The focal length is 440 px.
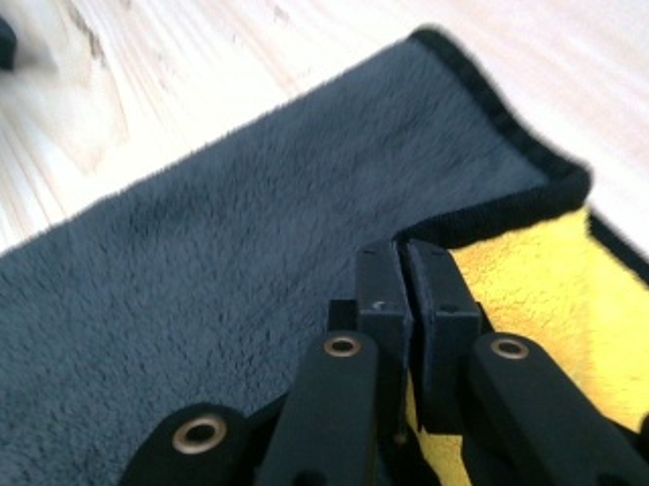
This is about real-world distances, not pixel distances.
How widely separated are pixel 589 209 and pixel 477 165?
0.039 metres

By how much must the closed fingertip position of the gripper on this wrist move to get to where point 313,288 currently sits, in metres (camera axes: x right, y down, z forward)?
(-0.020, 0.007, 0.019)

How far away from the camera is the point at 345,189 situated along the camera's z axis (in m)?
0.145

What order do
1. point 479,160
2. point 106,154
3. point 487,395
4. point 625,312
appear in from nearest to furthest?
point 487,395 → point 625,312 → point 479,160 → point 106,154

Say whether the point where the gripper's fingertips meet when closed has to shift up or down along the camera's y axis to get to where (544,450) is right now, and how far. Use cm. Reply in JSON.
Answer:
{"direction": "down", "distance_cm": 1.7}

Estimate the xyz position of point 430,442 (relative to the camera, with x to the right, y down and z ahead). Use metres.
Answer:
(0.021, 0.040, 0.086)

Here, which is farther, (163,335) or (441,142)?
(441,142)

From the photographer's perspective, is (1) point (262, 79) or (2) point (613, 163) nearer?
(2) point (613, 163)

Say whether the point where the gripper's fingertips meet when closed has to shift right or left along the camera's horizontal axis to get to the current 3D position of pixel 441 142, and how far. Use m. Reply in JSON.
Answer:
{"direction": "right", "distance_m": 0.023}

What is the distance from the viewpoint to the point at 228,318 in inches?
5.06

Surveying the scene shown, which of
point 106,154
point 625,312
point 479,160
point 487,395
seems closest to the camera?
point 487,395

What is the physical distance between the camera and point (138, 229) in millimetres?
144

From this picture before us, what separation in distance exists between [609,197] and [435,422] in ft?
0.364

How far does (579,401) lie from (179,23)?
8.64 inches

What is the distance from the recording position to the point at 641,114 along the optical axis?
6.17 inches

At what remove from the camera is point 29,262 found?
0.471 feet

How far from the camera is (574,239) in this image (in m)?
0.133

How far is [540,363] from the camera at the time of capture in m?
0.064

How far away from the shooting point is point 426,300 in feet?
0.254

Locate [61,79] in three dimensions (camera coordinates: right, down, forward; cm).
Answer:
(-11.2, -7.0, 19.6)

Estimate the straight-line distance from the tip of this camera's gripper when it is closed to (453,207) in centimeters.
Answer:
3.6

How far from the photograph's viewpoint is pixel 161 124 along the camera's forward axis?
176mm

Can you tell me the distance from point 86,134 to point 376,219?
0.398 ft

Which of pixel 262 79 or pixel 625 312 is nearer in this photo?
pixel 625 312

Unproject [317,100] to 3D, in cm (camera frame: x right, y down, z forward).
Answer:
(-0.2, -5.1, 15.9)

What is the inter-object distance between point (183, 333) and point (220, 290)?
0.61 inches
